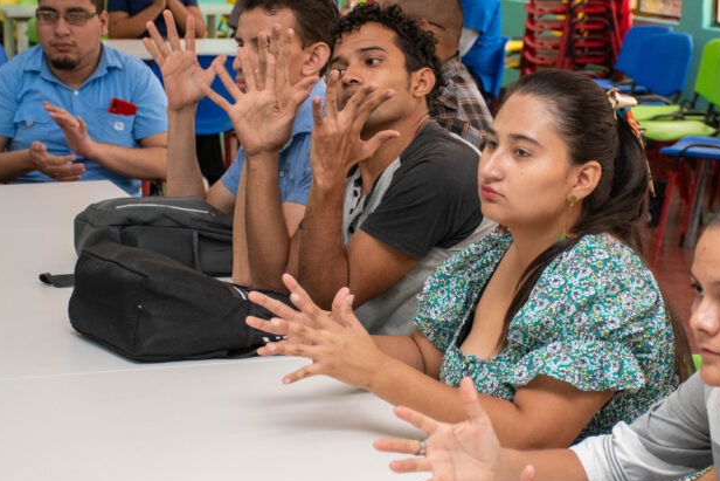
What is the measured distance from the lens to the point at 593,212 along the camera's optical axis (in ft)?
6.23

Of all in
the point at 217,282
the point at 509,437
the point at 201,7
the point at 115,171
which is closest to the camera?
the point at 509,437

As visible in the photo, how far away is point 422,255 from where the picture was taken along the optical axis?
234 centimetres

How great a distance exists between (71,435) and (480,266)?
694 mm

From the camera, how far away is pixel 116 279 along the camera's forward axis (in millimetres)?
2101

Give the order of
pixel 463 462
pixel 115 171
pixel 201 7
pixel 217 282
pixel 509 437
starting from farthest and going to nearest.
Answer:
pixel 201 7 → pixel 115 171 → pixel 217 282 → pixel 509 437 → pixel 463 462

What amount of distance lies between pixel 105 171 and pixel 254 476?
245cm

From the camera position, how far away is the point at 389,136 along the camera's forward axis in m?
2.37

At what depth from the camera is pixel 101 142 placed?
152 inches

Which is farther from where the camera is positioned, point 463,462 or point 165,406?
point 165,406

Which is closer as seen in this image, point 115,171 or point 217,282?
point 217,282

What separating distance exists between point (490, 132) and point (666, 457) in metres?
0.59

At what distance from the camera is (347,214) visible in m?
2.63

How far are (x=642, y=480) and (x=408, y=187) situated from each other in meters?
0.88

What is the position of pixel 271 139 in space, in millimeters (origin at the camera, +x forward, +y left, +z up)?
(2496, 175, 199)

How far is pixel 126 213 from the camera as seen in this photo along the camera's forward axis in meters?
2.54

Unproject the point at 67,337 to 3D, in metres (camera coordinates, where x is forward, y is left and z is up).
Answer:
(2.20, 0.51, -0.17)

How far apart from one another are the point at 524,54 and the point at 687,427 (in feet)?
22.6

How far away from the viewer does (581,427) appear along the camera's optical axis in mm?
1722

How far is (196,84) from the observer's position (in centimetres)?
313

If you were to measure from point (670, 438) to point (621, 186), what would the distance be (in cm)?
47

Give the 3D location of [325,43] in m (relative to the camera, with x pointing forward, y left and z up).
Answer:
(3.02, 0.08, 0.47)

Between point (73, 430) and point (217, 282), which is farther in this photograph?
point (217, 282)
